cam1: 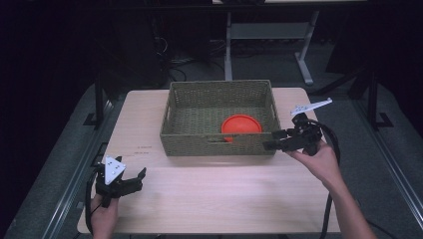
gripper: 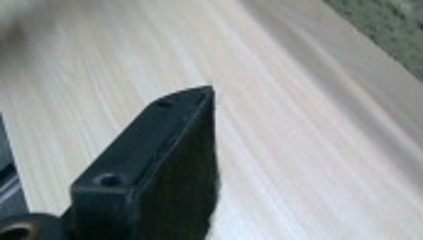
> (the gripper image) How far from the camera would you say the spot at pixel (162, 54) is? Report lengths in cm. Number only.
41.7
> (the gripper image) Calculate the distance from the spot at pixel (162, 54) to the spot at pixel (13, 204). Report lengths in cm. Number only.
122.4
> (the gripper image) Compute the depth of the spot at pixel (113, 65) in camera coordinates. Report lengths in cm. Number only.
44.1
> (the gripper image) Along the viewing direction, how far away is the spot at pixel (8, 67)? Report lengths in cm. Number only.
51.9
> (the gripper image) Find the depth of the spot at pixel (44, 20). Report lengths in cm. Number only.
52.7
